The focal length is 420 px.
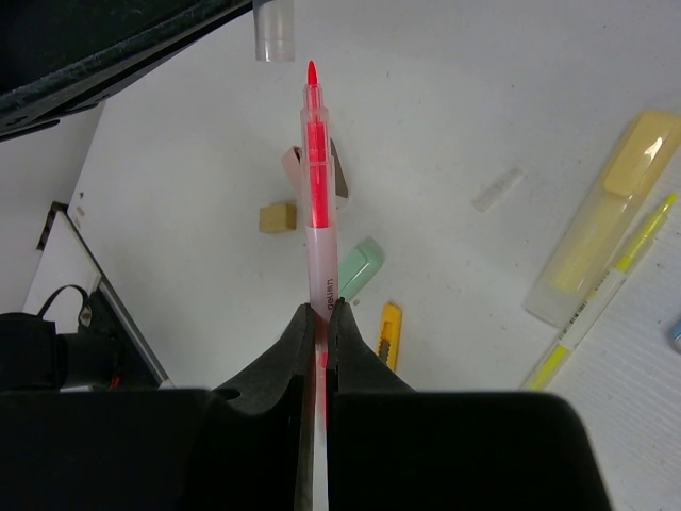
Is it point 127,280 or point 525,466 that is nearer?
point 525,466

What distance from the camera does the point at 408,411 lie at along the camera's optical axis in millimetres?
32

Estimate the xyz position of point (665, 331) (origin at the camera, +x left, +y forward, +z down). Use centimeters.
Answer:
(-15.7, 20.2, 3.5)

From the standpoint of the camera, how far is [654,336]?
204mm

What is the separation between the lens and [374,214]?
310 mm

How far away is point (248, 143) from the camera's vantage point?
40.5cm

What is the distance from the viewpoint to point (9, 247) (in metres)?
0.66

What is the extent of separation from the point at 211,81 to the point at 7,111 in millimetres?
400

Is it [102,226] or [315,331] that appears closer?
[315,331]

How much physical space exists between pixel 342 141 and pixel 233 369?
22.6cm

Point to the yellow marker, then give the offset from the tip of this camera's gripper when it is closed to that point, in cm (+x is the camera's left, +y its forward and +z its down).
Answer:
(607,234), offset (-13.8, 6.0, -3.1)

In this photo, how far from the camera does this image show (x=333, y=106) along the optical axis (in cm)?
34.4

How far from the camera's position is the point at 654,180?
0.20 meters

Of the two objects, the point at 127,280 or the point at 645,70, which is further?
the point at 127,280

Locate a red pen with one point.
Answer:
(318, 192)

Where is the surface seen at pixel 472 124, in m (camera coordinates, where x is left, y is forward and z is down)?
(-0.084, 0.270, -0.087)

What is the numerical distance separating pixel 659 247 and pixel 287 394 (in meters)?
0.22

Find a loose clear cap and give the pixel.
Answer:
[498,190]

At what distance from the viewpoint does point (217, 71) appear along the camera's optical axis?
1.463 feet

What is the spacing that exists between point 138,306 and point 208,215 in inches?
6.32
